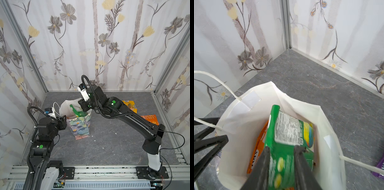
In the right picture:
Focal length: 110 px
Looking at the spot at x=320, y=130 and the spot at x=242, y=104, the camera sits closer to the spot at x=320, y=130.
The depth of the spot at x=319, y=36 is 54.0 centimeters.
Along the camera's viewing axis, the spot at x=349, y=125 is 43.1 centimeters out.
